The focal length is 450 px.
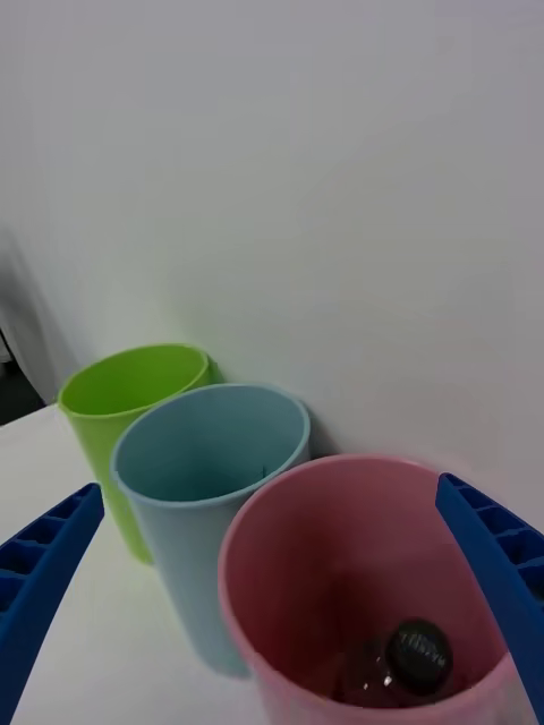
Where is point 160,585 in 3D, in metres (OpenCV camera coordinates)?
(-0.123, 0.253, 0.511)

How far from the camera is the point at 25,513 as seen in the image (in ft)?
2.154

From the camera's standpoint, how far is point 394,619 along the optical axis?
0.367 meters

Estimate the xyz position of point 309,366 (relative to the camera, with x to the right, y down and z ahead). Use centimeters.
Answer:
(3.6, 0.0, 37.4)

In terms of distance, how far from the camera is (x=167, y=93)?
382 millimetres

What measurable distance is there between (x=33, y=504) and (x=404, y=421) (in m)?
0.603

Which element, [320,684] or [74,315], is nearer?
[320,684]

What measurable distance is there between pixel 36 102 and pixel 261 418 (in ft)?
1.943

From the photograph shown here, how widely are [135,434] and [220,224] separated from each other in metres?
0.203

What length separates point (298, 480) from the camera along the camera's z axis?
31.6cm

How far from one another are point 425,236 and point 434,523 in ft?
0.632

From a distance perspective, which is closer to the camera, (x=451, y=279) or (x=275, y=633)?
(x=451, y=279)

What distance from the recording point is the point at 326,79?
0.829 feet

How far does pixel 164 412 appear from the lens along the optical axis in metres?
0.429

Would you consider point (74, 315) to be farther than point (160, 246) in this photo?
Yes

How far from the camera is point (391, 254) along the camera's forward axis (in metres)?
0.266

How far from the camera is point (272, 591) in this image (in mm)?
315

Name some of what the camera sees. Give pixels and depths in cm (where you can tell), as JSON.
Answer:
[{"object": "PET bottle", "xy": [407, 664]}, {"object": "pink bin", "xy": [329, 568], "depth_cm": 35.5}]
